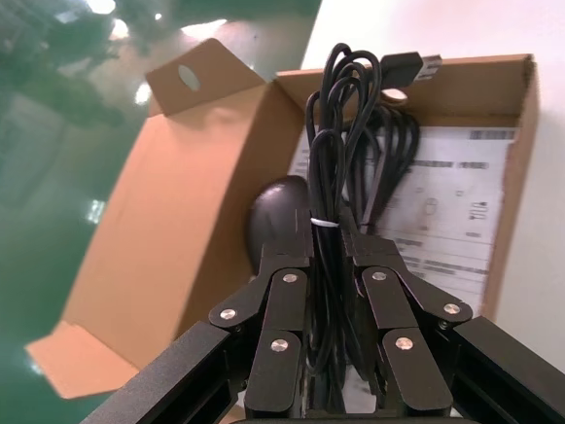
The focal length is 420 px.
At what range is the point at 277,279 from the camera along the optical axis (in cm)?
11.9

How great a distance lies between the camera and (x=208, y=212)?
0.986 feet

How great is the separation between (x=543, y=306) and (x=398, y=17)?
0.847 feet

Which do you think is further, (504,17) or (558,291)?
(504,17)

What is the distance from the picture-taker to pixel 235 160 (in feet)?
0.998

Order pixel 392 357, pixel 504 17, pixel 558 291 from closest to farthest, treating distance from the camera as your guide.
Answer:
1. pixel 392 357
2. pixel 558 291
3. pixel 504 17

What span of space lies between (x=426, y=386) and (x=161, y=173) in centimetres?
32.3

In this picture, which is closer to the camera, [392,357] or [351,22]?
[392,357]

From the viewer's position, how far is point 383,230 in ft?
0.934

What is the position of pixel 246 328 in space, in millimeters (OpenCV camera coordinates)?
(-9, 29, 105)

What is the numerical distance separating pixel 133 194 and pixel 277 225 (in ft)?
0.588

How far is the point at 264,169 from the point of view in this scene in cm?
31.8

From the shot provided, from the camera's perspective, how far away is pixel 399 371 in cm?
8.6

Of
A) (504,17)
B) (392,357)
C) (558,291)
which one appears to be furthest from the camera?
(504,17)

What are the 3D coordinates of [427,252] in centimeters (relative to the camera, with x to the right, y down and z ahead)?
(9.1, 2.5, 26.3)

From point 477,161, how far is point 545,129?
4.3 cm

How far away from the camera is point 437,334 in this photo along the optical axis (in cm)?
10.6

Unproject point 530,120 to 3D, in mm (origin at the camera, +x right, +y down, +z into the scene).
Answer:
(143, -53, 238)

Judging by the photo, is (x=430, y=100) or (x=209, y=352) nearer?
(x=209, y=352)

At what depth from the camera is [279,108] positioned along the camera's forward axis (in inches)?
12.70

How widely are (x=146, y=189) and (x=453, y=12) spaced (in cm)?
29.1

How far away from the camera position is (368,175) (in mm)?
285

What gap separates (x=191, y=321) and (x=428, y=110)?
0.214 metres
